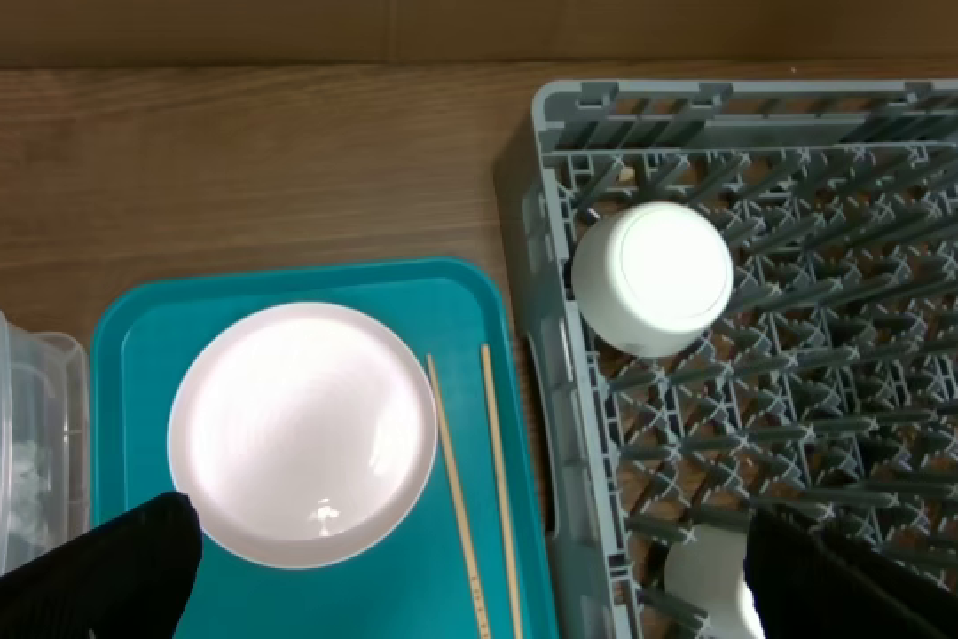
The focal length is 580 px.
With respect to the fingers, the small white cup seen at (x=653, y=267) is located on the right.
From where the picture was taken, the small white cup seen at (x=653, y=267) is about forty centimetres away.
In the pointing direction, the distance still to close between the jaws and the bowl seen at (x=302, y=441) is twenty-seven centimetres.
